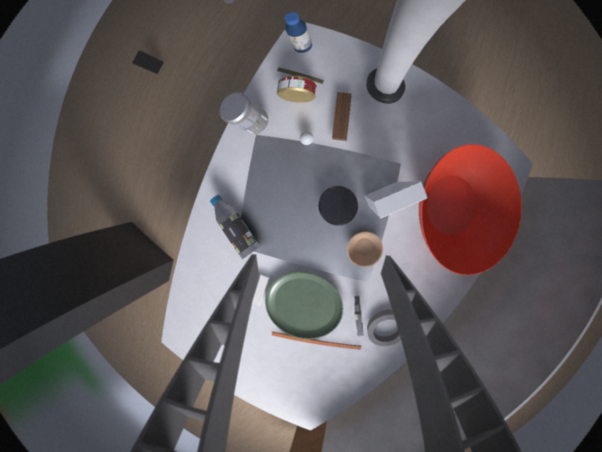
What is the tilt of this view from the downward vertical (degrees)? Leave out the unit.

16

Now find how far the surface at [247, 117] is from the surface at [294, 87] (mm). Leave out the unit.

112

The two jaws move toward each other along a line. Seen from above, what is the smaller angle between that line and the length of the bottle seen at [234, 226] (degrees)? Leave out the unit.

53

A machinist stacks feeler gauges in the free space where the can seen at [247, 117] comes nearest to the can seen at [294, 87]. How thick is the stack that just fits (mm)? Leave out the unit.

48

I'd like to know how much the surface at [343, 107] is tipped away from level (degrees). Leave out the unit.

0

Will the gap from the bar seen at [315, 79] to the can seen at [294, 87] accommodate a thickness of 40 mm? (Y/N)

N

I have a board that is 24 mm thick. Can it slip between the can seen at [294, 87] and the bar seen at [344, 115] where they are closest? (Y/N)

Y

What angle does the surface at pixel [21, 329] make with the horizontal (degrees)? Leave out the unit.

90

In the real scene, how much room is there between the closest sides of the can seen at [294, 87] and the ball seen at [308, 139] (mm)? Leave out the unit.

73

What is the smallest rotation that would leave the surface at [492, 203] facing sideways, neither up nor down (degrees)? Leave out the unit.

31

